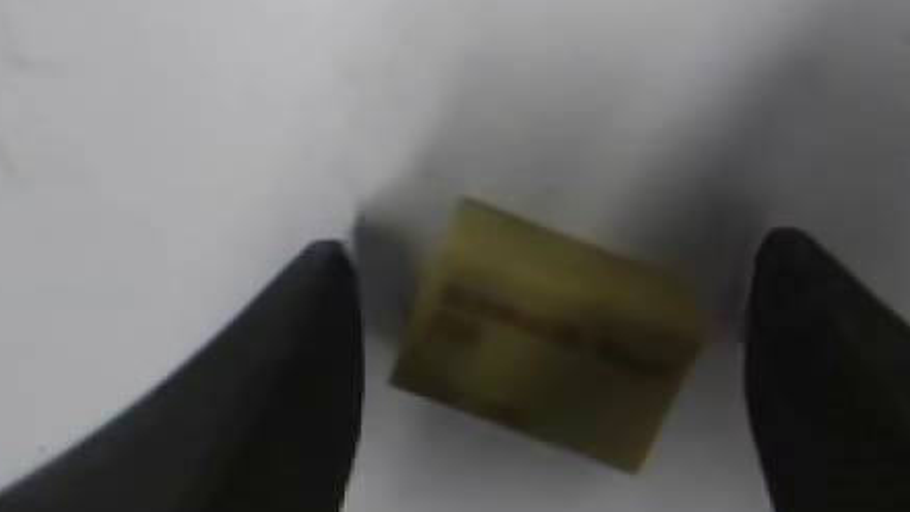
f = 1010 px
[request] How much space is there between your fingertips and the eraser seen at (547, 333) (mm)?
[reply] 13 mm
